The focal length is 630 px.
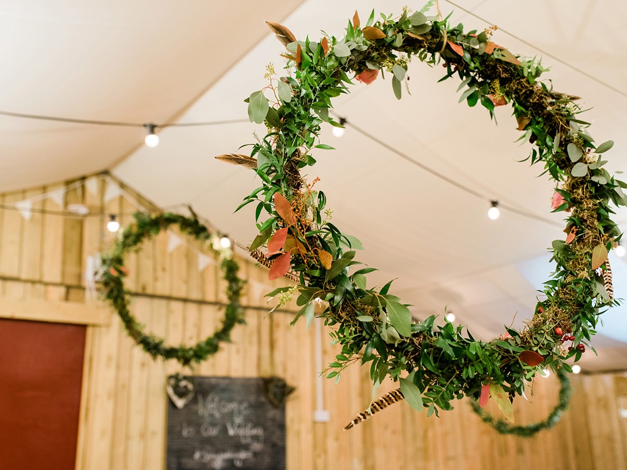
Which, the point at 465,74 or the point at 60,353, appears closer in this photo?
the point at 465,74

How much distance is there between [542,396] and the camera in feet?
26.1

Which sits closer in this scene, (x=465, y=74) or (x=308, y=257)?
(x=308, y=257)

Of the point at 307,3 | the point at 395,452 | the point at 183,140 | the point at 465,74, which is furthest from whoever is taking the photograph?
the point at 395,452

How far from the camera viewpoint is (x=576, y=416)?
8030 mm

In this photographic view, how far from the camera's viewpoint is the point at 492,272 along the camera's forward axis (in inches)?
212

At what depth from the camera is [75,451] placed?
193 inches

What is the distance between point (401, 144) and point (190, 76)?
4.52ft

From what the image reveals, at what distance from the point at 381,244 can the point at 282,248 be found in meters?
4.24

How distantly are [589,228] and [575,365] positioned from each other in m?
5.64

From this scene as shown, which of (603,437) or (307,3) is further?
(603,437)

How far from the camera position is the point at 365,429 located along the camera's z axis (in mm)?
6482

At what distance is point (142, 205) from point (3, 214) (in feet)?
4.01

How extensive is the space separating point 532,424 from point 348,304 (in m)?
6.81

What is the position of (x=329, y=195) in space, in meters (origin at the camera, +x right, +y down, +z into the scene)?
(0.12, -0.29, 4.72)

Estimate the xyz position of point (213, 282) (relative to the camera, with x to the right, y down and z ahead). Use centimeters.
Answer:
(-95, 45, 597)

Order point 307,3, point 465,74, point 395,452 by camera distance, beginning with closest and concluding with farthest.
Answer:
point 465,74 < point 307,3 < point 395,452

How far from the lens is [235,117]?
4.20m

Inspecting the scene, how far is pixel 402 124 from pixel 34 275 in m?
3.17

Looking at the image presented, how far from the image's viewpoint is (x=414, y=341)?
40.4 inches

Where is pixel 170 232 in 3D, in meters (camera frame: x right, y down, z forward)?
(-1.33, -0.02, 5.87)

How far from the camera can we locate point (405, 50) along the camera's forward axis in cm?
123

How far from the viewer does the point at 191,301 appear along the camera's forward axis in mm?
5807
